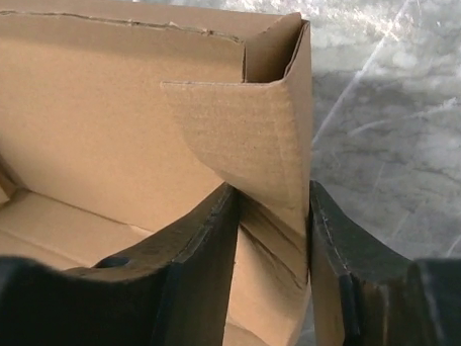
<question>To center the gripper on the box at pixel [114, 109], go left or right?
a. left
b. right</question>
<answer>a</answer>
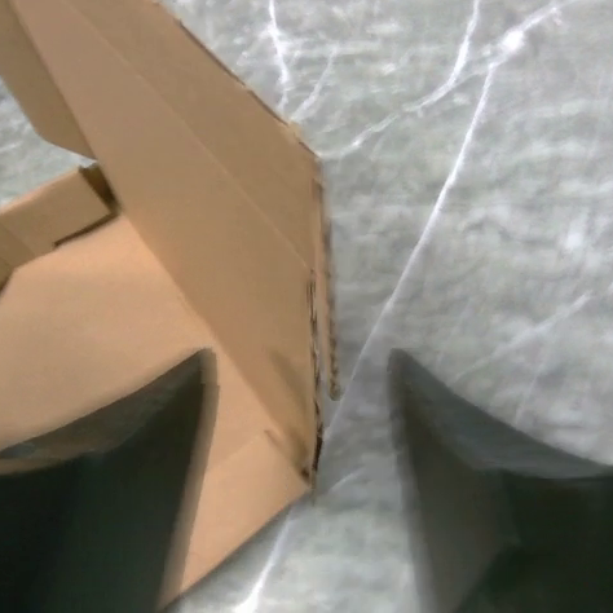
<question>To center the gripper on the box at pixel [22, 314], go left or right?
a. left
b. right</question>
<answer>a</answer>
